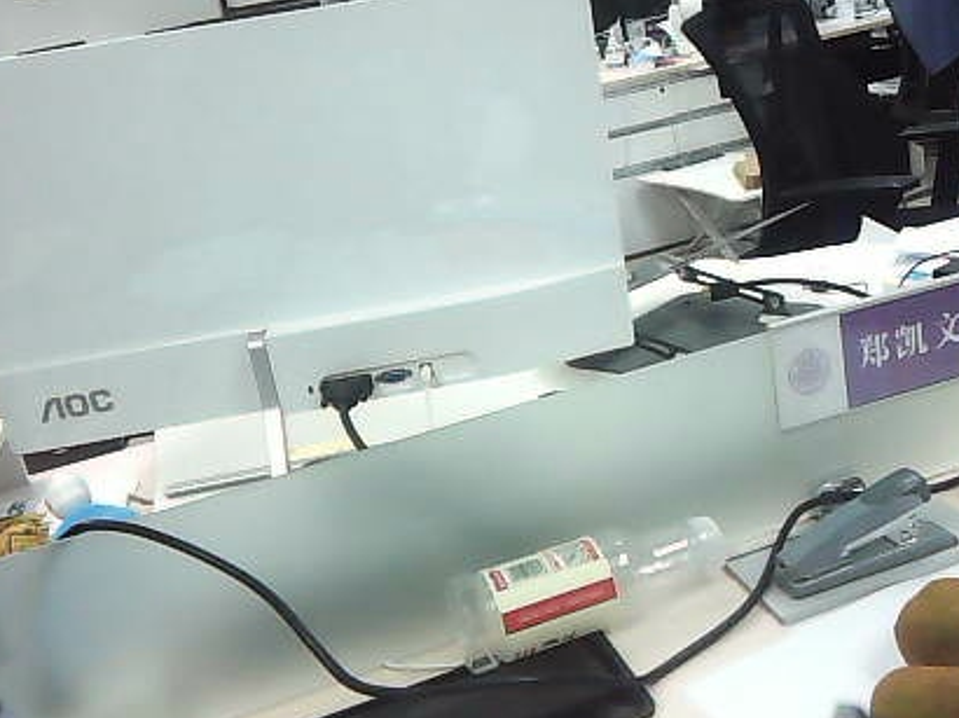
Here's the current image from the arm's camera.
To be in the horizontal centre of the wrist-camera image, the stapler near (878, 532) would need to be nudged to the left.
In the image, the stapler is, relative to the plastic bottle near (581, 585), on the right.
